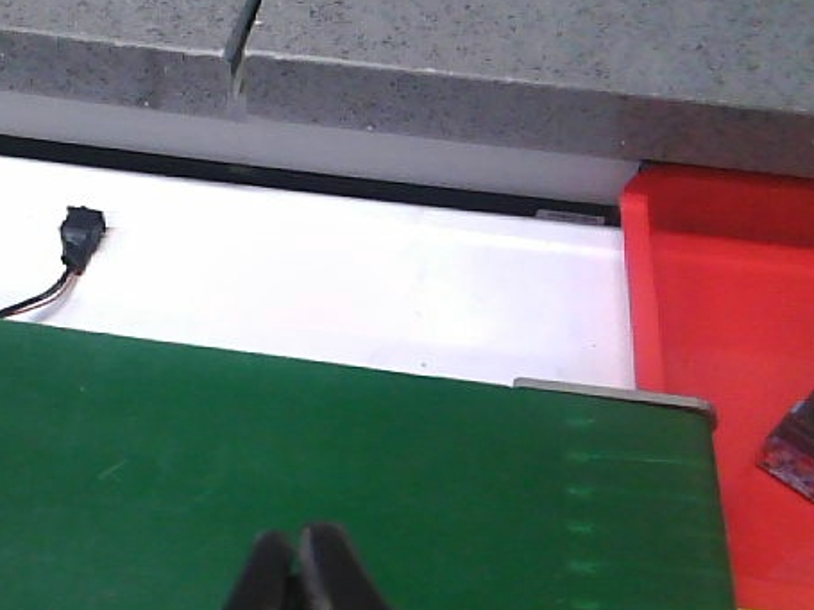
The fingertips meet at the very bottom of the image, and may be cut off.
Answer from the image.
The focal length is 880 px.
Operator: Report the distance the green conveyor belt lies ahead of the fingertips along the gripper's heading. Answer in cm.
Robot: 18.7 centimetres along the approach axis.
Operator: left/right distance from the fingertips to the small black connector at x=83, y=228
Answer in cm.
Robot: 12.0 centimetres left, more or less.
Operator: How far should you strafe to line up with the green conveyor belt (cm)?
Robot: Around 10.7 centimetres left.
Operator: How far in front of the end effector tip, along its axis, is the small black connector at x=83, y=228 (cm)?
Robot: 38.5 centimetres more.
